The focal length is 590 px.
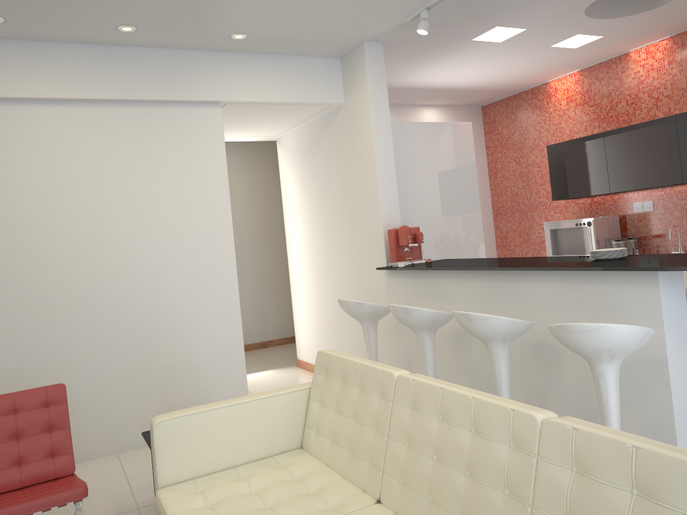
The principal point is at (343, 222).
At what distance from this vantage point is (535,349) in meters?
3.64

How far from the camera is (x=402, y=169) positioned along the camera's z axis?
18.0 feet

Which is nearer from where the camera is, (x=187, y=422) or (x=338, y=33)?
(x=187, y=422)

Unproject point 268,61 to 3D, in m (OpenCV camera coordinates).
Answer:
(-0.67, -1.44, 5.29)

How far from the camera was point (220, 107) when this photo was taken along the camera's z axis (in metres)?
5.16

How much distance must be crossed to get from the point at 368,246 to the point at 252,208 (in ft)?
12.4

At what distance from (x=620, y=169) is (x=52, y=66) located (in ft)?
17.7

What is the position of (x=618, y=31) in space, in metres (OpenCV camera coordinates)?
(2.63, -1.82, 5.67)

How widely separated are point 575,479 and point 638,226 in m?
5.55

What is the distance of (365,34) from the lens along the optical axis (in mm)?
5043

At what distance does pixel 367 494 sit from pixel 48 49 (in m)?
3.96

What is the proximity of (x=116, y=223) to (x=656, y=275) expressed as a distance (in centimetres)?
380

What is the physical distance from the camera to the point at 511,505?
5.67 feet

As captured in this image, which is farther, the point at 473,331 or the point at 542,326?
the point at 542,326

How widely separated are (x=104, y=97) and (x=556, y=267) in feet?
11.7

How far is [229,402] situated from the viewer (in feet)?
9.50

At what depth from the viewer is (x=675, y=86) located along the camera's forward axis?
5943 mm

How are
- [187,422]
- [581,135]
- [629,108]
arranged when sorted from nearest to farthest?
[187,422] → [629,108] → [581,135]

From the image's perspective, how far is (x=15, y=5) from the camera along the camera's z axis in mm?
3828

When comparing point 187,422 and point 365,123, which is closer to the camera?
point 187,422

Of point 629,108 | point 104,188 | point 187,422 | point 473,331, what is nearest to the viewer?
point 187,422

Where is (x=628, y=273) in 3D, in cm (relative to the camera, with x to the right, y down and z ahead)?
(145, 26, 302)

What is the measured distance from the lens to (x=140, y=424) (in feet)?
15.4
